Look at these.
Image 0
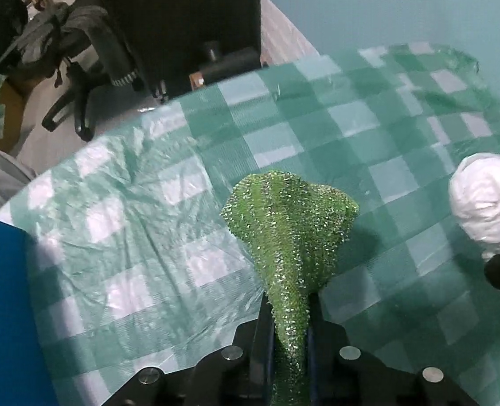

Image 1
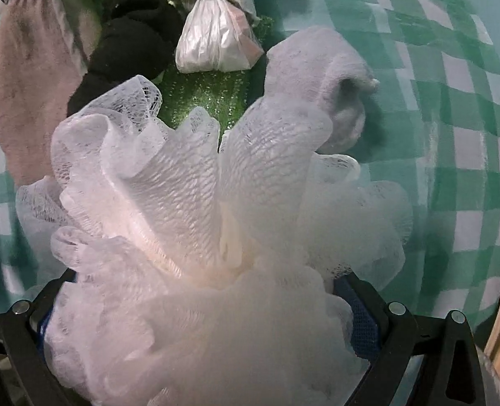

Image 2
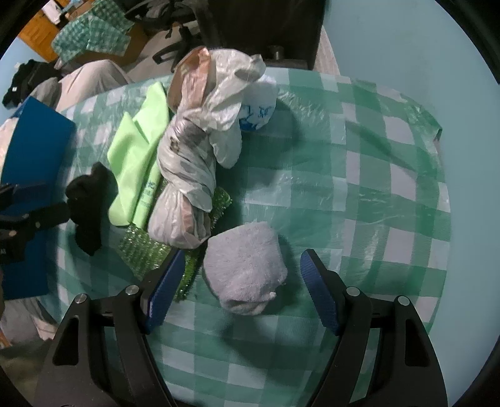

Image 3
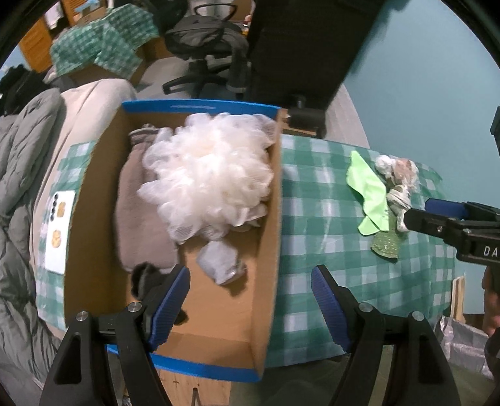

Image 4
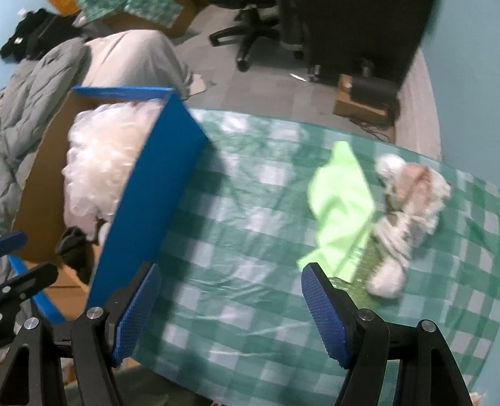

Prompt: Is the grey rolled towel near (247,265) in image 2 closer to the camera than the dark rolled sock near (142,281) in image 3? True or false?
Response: True.

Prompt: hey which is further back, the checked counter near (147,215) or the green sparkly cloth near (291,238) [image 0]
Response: checked counter

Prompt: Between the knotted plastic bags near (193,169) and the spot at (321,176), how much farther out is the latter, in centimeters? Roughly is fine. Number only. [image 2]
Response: 3

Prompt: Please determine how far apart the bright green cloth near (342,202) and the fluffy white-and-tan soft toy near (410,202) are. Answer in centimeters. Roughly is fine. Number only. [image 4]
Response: 8

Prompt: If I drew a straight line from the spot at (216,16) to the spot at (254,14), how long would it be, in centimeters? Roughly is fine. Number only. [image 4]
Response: 59

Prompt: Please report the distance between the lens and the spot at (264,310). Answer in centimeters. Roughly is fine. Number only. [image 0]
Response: 10

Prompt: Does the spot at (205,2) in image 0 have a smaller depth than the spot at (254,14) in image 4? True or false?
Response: True.

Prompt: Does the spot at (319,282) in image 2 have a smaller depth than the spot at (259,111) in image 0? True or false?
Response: True.

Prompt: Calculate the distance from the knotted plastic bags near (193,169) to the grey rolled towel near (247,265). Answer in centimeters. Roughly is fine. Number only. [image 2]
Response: 7

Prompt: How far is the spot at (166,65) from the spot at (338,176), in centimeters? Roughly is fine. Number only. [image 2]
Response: 156

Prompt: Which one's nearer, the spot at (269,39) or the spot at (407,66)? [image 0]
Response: spot at (407,66)

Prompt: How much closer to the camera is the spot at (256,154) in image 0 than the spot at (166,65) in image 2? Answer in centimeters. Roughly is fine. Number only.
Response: 92

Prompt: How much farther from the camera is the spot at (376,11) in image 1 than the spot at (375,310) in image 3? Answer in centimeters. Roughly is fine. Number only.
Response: 8

